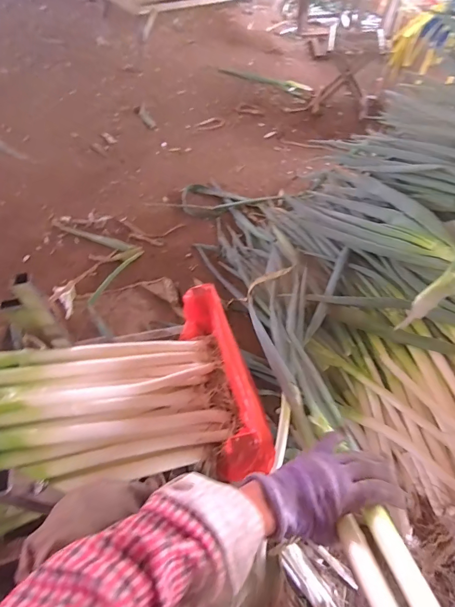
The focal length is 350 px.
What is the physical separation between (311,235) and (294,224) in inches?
2.94

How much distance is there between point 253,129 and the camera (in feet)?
5.580

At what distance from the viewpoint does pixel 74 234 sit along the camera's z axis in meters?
1.218

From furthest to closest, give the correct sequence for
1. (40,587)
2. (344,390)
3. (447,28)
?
1. (447,28)
2. (344,390)
3. (40,587)

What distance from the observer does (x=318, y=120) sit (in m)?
1.697

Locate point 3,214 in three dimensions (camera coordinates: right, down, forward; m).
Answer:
(-0.795, -0.316, 1.252)

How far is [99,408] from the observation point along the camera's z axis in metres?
0.577

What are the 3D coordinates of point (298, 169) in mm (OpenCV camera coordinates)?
(301, -570, 1499)

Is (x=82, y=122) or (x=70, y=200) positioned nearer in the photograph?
(x=70, y=200)

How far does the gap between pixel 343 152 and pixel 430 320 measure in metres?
0.573

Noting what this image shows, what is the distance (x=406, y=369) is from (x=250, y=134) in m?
1.303

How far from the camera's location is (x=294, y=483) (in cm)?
39.8

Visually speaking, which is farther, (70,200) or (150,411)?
(70,200)

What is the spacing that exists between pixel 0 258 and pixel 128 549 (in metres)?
1.256

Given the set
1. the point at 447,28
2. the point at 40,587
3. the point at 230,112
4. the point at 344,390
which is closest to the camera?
the point at 40,587

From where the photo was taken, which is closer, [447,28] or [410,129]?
[410,129]

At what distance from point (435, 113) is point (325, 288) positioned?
0.503m

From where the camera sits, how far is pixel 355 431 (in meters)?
0.803

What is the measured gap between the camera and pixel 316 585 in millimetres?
651

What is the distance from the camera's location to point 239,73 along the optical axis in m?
2.166

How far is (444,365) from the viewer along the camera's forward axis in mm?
789

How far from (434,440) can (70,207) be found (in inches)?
54.80

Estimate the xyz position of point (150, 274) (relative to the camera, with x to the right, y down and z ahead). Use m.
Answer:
(-0.246, -0.093, 1.124)
